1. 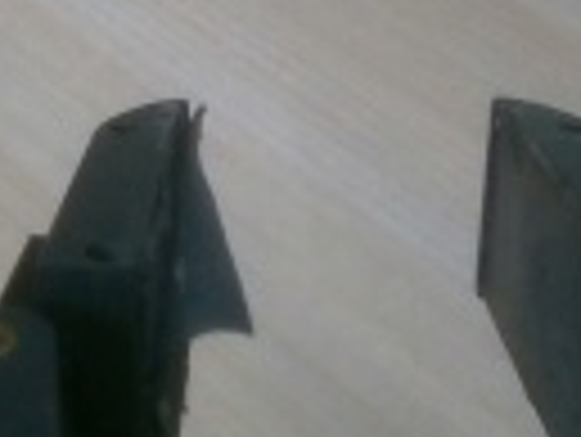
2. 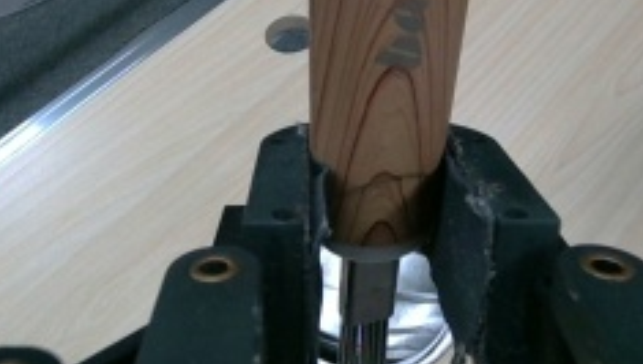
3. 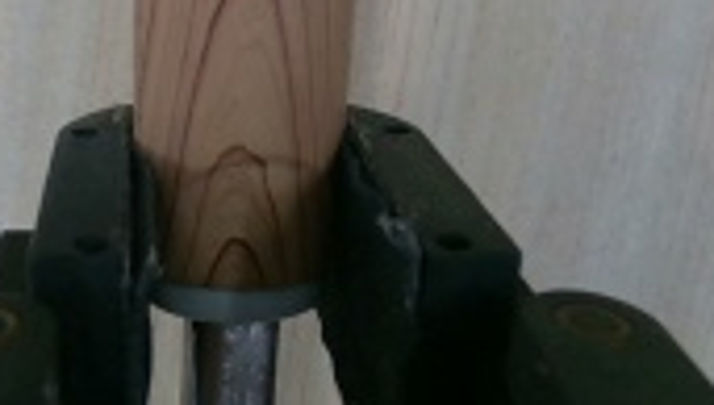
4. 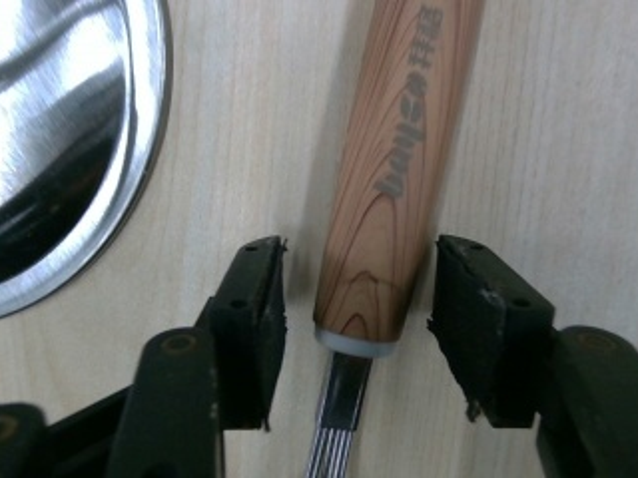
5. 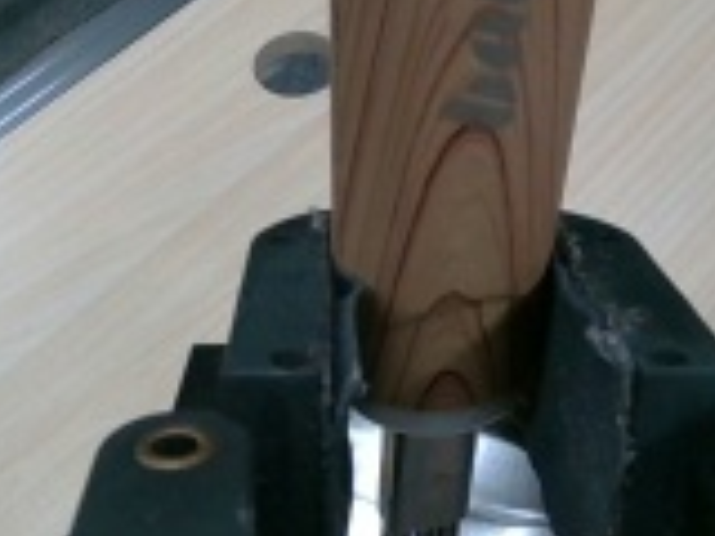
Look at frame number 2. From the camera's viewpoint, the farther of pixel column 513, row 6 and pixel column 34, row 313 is pixel column 513, row 6.
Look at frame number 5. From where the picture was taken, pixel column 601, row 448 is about 3.2 in away.
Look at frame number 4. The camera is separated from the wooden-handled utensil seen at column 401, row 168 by 3.7 in.
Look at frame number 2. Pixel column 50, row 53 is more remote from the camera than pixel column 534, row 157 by 39.5 in.
